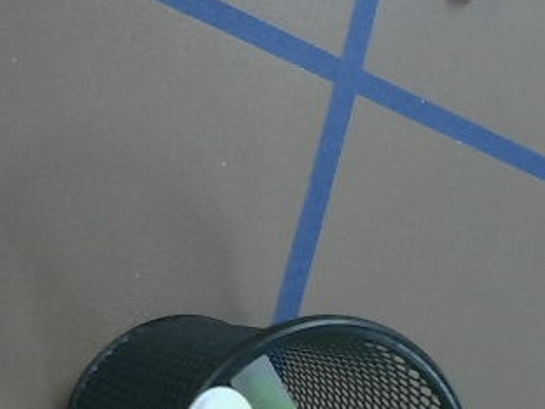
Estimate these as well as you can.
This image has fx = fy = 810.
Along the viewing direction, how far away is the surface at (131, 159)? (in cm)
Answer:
approximately 27.3 centimetres
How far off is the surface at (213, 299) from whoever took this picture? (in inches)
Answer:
approximately 11.1 inches
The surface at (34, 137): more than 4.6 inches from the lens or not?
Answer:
yes
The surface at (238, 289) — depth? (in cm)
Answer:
approximately 28.8 centimetres
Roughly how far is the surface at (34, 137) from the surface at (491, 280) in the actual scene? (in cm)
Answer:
approximately 19.5 centimetres
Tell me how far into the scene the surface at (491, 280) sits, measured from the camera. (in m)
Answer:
approximately 0.342 metres
